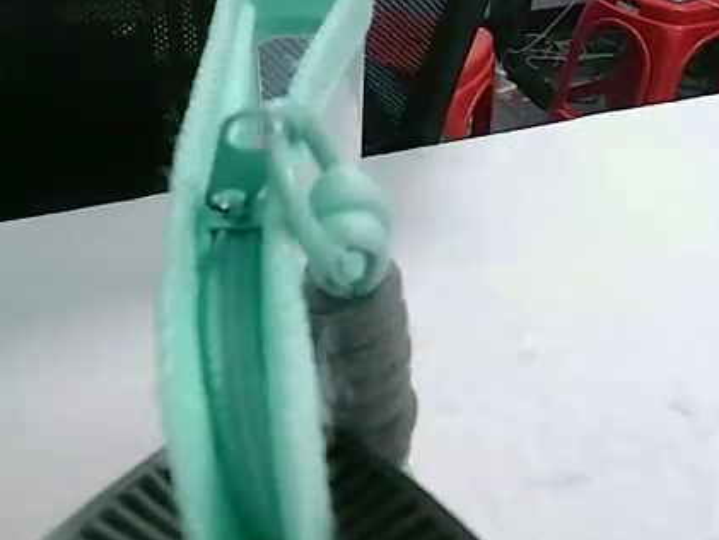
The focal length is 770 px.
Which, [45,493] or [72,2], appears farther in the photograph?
[72,2]

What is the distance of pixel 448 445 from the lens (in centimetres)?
32.7

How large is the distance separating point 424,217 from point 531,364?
12.2 cm

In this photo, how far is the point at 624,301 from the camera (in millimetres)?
400

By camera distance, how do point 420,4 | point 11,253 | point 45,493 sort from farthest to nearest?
point 420,4 > point 11,253 > point 45,493

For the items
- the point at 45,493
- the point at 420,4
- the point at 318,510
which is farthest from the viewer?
the point at 420,4

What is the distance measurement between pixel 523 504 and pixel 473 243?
0.17 meters

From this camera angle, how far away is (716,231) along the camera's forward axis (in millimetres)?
447

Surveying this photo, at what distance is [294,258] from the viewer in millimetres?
99

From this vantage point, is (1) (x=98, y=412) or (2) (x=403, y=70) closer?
(1) (x=98, y=412)

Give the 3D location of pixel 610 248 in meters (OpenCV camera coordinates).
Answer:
(0.136, -0.012, 0.433)

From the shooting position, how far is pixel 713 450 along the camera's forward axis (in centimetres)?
32.9

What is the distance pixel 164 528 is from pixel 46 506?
23.2 cm

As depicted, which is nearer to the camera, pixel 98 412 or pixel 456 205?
pixel 98 412

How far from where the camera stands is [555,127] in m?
0.54

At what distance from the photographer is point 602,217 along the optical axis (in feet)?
1.49

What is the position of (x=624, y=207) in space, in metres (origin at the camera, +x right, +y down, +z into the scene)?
(0.153, -0.036, 0.463)

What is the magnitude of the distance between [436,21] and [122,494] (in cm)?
47.4

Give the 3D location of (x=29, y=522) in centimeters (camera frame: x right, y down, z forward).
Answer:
(-12.8, 9.8, 29.2)

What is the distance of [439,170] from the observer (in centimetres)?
49.2

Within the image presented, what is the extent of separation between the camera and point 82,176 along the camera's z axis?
1.795 feet

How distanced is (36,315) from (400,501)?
325mm

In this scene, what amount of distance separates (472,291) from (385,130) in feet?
0.75
